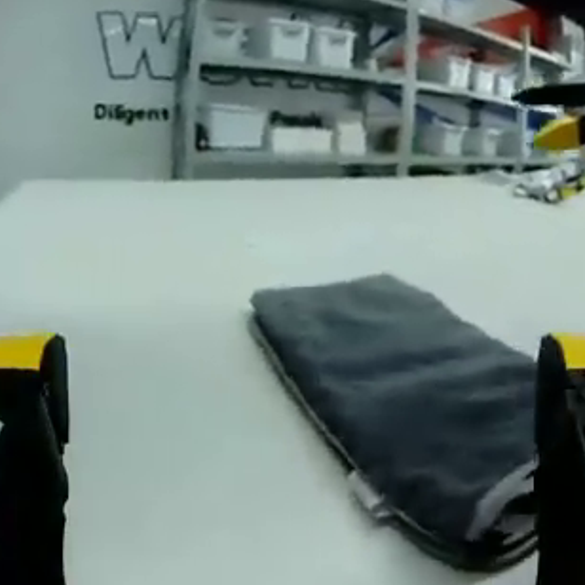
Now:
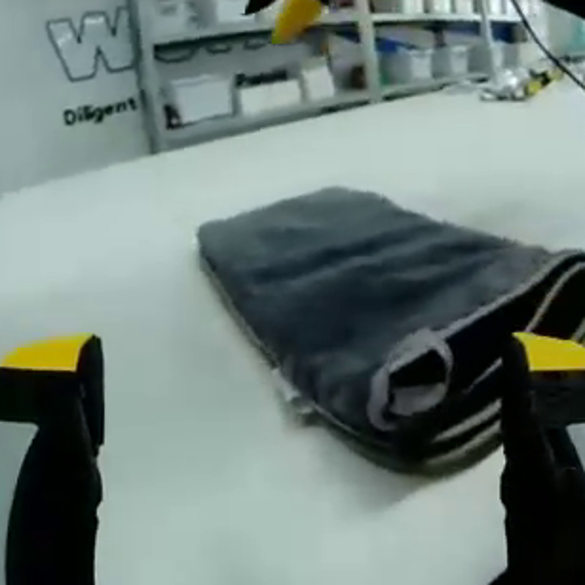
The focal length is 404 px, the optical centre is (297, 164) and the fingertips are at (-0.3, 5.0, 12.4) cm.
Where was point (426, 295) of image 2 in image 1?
[497, 417]
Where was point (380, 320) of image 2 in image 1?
[462, 438]
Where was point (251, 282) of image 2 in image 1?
[323, 372]
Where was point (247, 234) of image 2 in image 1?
[310, 314]
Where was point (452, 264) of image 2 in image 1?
[514, 388]
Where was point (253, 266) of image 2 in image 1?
[322, 354]
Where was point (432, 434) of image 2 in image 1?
[503, 539]
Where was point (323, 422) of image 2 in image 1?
[399, 525]
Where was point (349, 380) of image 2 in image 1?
[452, 501]
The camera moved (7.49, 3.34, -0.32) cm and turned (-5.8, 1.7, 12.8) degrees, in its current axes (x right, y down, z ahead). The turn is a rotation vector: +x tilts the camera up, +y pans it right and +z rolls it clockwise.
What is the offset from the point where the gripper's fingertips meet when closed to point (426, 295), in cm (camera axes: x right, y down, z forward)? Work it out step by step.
Match in image 1: (497, 417)
Lens distortion: too large to triangulate
Estimated depth ~ 22.0 cm
Right of the camera ~ 7.6 cm
Down from the camera ~ 7.7 cm
From the fingertips = (right, down, depth) - fingertips = (7.6, 7.7, 22.0) - (-0.3, 5.0, 12.4) = (7.9, 2.7, 9.6) cm
Between the fingers? no
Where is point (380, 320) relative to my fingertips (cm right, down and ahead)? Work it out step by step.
Match in image 1: (462, 438)
Lens distortion: too large to triangulate
Estimated depth ~ 20.4 cm
Right of the camera ~ 4.5 cm
Down from the camera ~ 8.5 cm
From the fingertips = (right, down, depth) - fingertips = (4.5, 8.5, 20.4) - (-0.3, 5.0, 12.4) = (4.8, 3.5, 8.0) cm
Between the fingers? no
